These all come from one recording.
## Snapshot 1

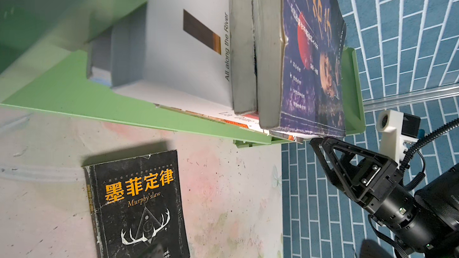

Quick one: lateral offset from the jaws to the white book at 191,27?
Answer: Left: 1.3 inches.
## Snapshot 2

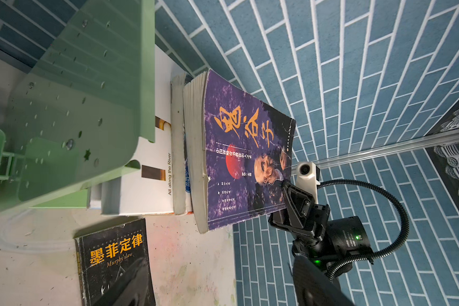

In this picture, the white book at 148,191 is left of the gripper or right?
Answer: Left.
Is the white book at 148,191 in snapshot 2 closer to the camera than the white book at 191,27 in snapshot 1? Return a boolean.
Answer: False
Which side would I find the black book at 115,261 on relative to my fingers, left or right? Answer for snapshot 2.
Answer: Left.
